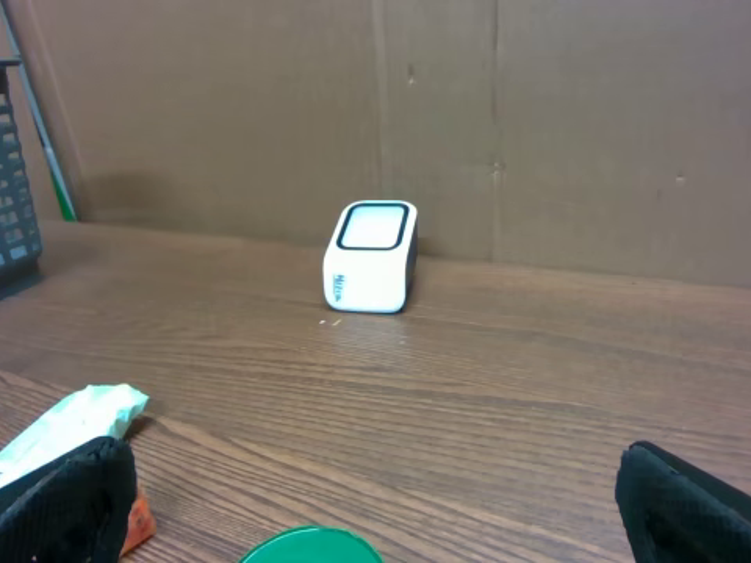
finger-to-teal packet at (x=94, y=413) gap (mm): 352
